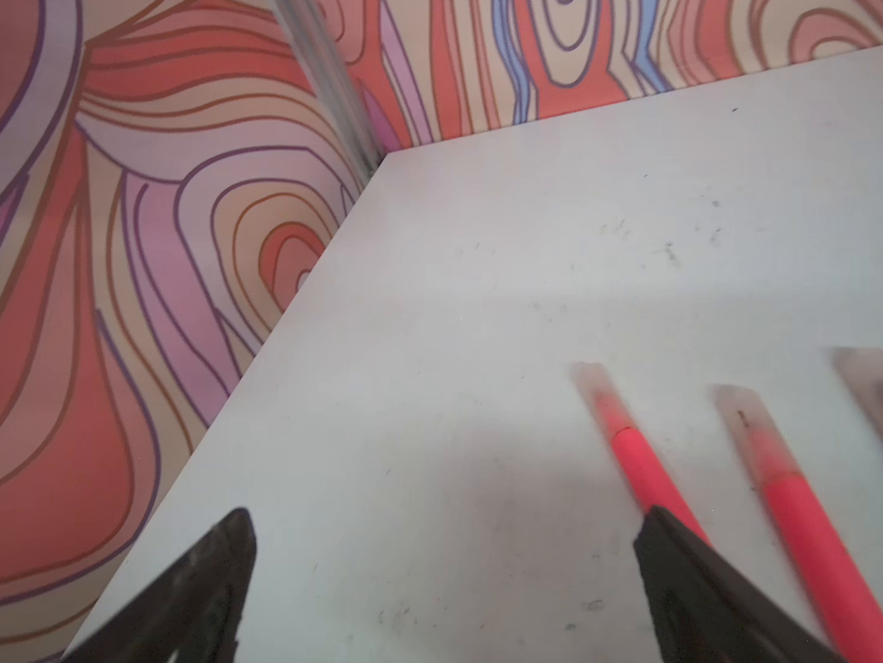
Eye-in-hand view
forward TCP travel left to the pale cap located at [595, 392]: 10.2 centimeters
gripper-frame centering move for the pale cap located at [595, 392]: 7.6 centimeters right, then 4.2 centimeters down
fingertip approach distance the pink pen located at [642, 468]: 6.1 centimeters
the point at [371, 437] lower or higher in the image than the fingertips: higher
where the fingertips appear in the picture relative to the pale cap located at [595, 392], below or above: below
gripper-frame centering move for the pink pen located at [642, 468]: 8.3 centimeters right, then 4.7 centimeters down
